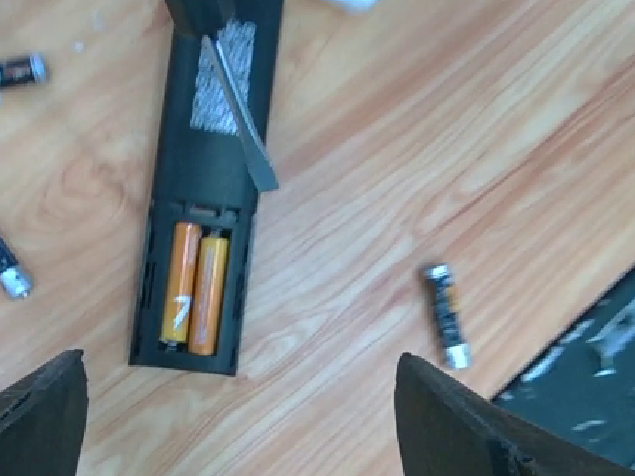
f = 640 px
### From the fingertips, how far forward (along the gripper axis) is the remote at (x=177, y=166)? Tell me briefly.
The remote at (x=177, y=166) is 9.7 cm ahead.

### Give the horizontal offset in the image from the fingertips to the remote at (x=177, y=166). Tell me briefly.
Should be 2.3 cm left.

